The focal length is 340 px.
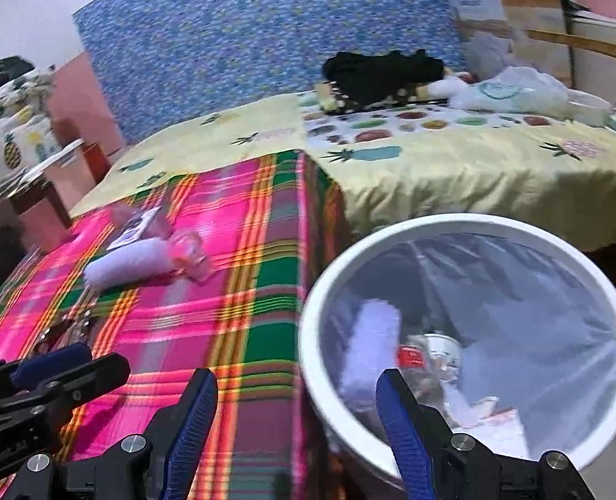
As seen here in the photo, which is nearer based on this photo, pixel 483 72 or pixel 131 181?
pixel 131 181

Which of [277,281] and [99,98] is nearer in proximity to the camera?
[277,281]

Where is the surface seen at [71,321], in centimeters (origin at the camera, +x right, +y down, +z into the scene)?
(-25.7, 7.1, 30.1)

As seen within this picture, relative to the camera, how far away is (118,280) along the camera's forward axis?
1.041ft

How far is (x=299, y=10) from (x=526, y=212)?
1201 millimetres

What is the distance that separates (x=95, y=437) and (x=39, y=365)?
0.070 metres

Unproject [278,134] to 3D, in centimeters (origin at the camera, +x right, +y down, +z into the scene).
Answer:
(-8.4, -35.0, 98.5)

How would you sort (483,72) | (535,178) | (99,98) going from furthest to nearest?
1. (99,98)
2. (483,72)
3. (535,178)

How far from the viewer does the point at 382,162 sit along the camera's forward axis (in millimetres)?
640

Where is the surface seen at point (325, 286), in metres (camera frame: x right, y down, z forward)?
(0.013, 0.027, 0.252)

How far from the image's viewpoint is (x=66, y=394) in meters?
0.118

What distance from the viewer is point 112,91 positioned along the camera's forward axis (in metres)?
1.343

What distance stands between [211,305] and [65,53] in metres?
1.778

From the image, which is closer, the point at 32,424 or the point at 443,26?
the point at 32,424

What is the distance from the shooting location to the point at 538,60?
2.786 feet

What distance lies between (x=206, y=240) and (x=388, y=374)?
0.301 metres

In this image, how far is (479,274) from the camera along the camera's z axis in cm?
30.1

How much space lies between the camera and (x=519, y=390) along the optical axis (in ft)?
0.809

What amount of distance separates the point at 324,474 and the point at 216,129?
49.12 inches

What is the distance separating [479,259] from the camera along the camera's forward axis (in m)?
0.297

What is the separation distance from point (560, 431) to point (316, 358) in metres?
0.194

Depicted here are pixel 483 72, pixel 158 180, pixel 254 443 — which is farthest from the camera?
pixel 483 72

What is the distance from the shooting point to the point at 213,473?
0.501 feet
